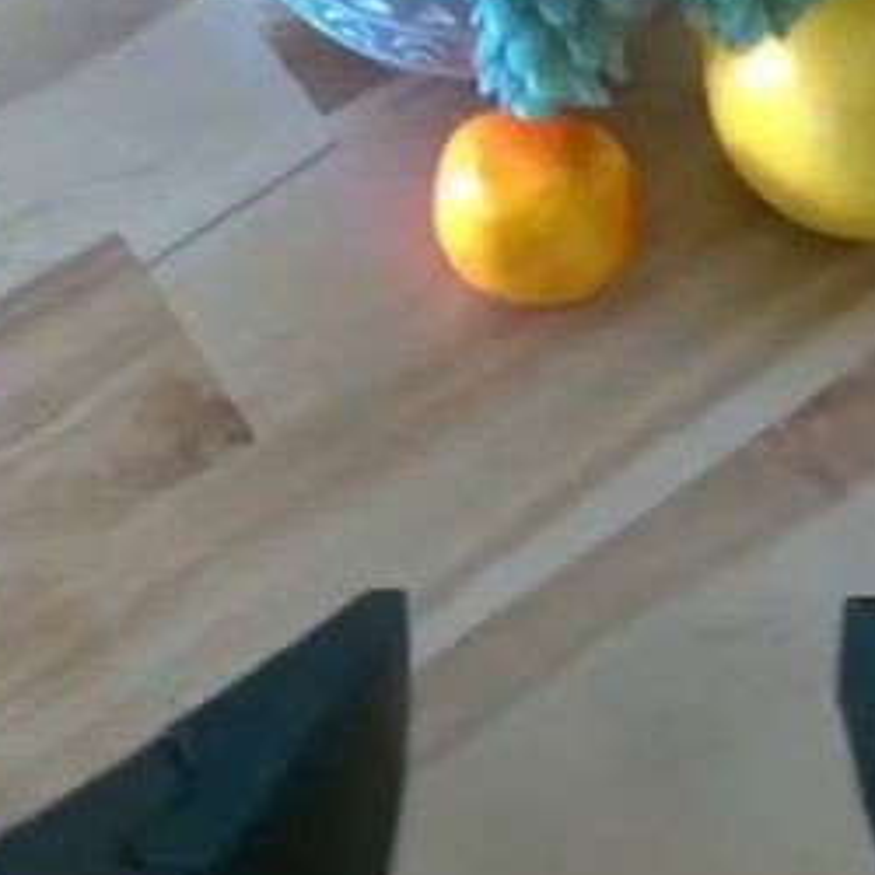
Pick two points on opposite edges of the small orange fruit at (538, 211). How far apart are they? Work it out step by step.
Physical size ≈ 3.2 cm
Endpoints: (431, 199), (636, 222)
Apparent size = √((636 - 431)² + (222 - 199)²) = 206 px
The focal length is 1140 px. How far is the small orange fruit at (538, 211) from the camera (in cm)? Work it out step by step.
Distance = focal length × physical size / apparent size = 1140 × 3.2 / 206 = 17.7 cm
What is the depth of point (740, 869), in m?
0.171
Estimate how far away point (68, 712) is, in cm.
17.0
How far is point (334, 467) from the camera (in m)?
0.183
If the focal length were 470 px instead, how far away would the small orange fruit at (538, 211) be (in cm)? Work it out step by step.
Distance = focal length × physical size / apparent size = 470 × 3.2 / 206 = 7.3 cm
